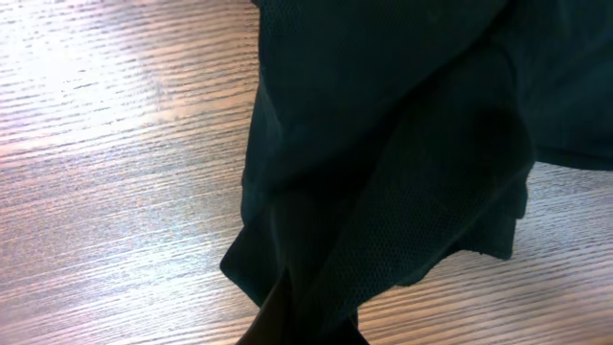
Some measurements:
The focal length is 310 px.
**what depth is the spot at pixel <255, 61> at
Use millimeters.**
Depth: 144 millimeters.

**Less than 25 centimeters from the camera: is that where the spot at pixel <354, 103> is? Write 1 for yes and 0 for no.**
1

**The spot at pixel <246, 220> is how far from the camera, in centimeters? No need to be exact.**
About 17 centimeters from the camera.

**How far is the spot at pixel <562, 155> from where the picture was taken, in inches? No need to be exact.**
7 inches or so.

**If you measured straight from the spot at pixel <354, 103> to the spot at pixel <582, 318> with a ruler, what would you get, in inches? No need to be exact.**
About 10 inches.

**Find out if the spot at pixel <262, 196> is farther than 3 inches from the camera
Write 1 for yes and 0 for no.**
1

